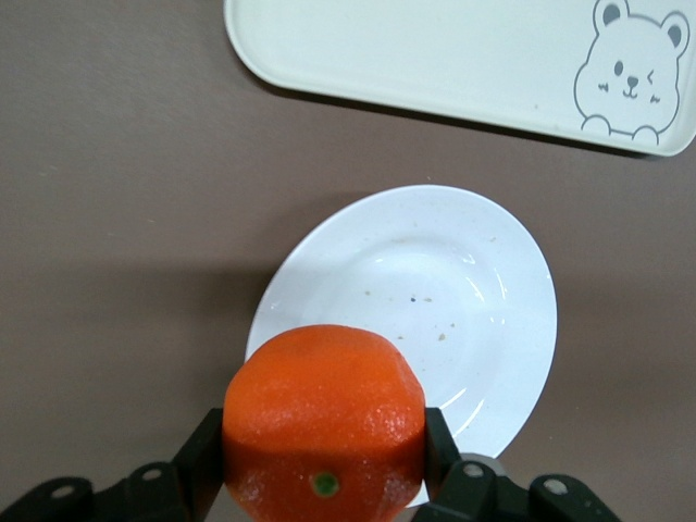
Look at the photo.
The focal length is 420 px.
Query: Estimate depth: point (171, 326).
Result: 250 millimeters
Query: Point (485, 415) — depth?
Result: 324 millimeters
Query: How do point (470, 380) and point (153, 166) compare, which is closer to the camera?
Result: point (153, 166)
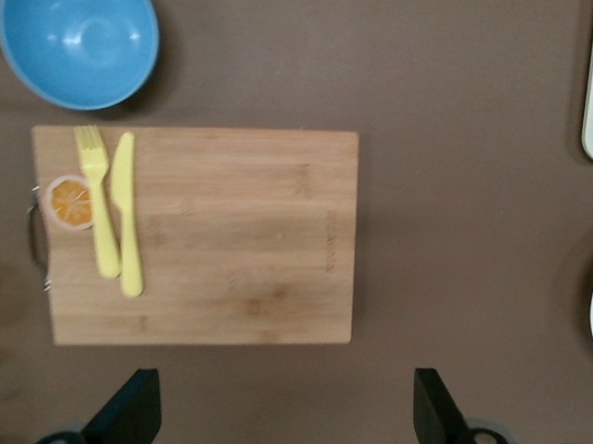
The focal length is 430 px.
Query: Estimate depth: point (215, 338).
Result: 490 millimeters
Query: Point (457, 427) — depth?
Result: 113 millimeters
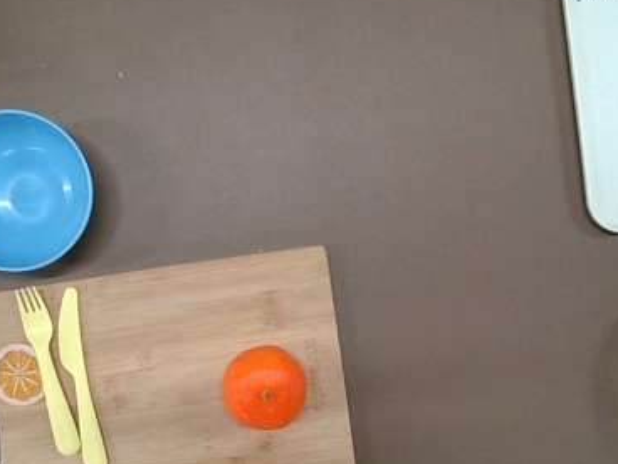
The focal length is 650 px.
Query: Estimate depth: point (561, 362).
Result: 626 millimeters
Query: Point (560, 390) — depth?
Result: 626 millimeters
